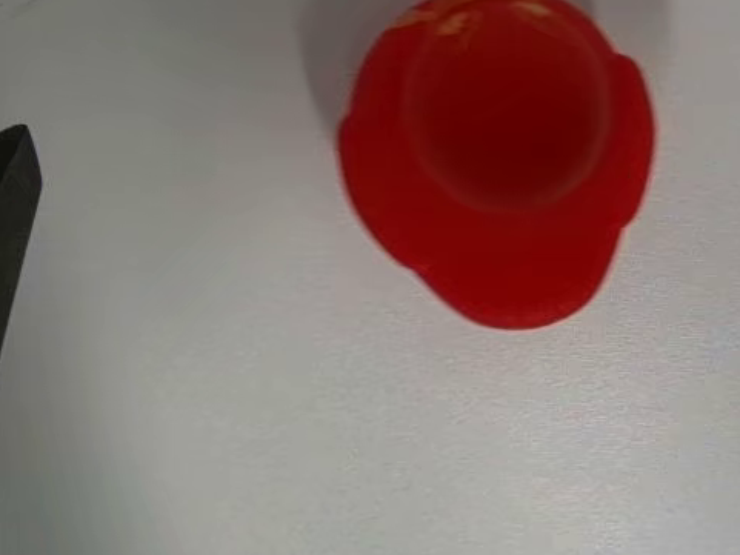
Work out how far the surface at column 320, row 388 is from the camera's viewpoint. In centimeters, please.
17.3 cm.
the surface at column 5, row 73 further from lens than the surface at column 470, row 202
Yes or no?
Yes.
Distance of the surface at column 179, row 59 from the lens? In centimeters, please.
15.6 cm.
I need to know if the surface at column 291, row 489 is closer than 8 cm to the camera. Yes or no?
No.
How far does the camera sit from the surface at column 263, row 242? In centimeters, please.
16.5 cm.
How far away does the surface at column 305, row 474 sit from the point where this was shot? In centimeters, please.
17.8 cm.
